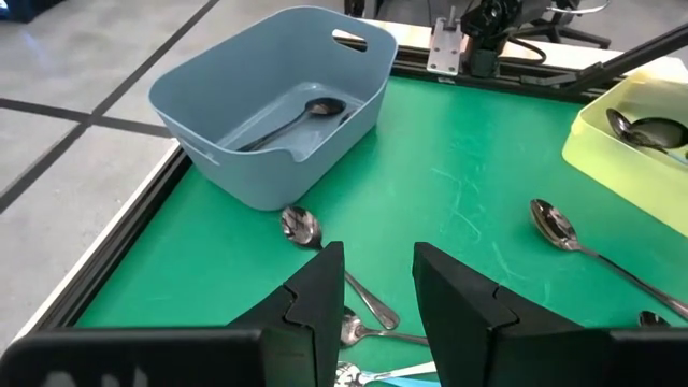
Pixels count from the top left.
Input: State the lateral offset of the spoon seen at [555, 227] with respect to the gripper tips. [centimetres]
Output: right 21.3 cm
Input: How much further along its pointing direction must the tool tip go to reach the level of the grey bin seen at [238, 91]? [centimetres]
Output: 38.6 cm
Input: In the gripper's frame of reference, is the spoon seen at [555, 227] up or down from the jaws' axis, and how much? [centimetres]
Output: down 10.3 cm
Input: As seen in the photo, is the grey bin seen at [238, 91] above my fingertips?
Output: yes
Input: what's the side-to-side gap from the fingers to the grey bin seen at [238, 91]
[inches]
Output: left 6.2 in
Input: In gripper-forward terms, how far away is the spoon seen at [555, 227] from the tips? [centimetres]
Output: 24.4 cm
